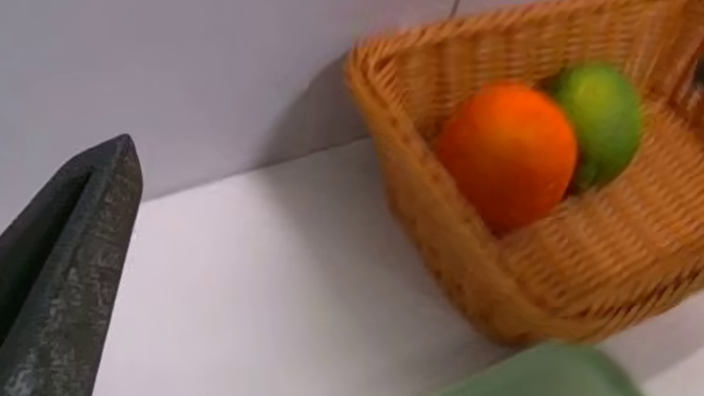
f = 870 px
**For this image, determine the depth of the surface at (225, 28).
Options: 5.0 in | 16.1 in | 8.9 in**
16.1 in

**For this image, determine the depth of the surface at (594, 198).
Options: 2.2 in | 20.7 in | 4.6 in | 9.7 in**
20.7 in

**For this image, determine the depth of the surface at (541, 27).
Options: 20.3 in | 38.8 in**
20.3 in

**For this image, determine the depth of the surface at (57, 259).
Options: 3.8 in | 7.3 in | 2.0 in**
3.8 in

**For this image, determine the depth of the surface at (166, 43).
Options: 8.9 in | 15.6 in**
15.6 in

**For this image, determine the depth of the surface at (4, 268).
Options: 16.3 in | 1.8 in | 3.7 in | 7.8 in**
3.7 in

